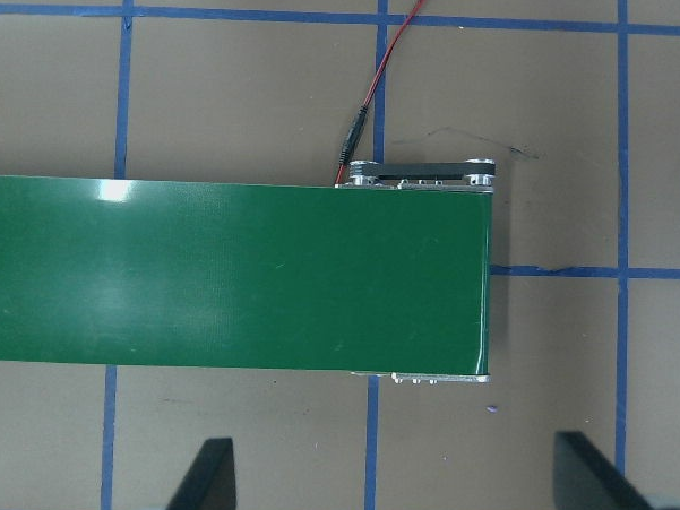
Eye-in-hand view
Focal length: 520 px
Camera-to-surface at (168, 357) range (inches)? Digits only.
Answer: 16.7
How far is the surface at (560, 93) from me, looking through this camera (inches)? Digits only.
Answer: 19.8
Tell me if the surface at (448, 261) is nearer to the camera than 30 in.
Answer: yes
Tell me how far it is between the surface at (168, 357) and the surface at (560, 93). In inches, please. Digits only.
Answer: 17.1
